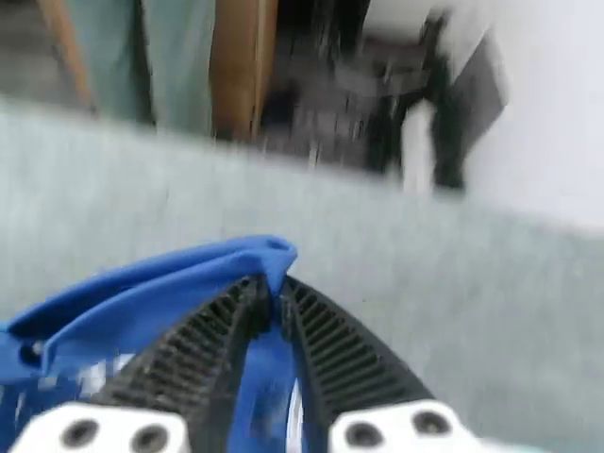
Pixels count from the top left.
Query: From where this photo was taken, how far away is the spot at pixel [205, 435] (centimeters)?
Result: 8.2 centimetres.
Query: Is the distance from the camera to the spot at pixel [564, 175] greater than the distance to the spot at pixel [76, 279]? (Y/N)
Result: Y.
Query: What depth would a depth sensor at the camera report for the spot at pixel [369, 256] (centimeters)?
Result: 35.0 centimetres.
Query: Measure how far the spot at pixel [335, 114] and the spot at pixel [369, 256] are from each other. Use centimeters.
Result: 108.6 centimetres.
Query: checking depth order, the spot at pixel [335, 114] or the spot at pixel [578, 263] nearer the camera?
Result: The spot at pixel [578, 263].
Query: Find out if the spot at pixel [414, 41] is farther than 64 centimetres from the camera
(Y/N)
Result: Y.
